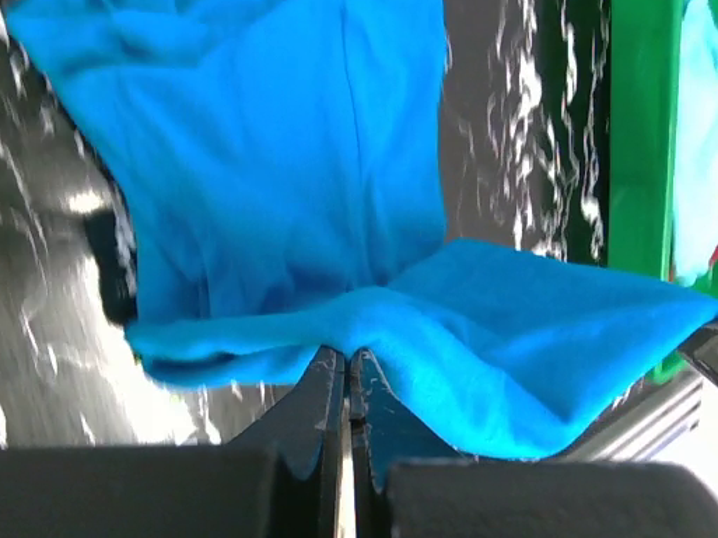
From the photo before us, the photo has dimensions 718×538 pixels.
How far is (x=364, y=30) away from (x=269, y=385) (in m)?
0.220

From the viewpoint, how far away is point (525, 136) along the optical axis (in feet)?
1.419

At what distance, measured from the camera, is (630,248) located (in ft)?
1.645

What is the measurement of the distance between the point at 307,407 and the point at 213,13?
242 mm

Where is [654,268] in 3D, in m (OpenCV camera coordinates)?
(0.261, 0.000, 0.481)

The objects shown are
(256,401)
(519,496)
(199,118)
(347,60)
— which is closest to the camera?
(519,496)

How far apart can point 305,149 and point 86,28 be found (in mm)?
121

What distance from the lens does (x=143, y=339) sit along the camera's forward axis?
0.271m

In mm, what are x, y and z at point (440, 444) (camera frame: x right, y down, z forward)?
(12, 27, 82)

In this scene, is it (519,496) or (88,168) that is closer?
(519,496)

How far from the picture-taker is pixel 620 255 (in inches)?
20.21

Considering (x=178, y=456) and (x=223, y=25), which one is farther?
(x=223, y=25)

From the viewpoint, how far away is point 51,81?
0.791ft

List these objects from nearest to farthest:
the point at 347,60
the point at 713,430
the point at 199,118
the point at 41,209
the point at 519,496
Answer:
the point at 519,496 → the point at 41,209 → the point at 199,118 → the point at 347,60 → the point at 713,430

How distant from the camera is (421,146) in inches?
14.19

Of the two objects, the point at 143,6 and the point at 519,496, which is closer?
the point at 519,496

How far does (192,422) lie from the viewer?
313 millimetres

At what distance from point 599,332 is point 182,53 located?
231 mm

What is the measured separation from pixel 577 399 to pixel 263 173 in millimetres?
194

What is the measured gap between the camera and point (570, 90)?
0.454 metres

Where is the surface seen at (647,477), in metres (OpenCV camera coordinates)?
(0.018, 0.013, 0.033)

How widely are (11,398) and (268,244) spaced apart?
0.479 feet

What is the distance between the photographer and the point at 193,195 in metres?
0.278
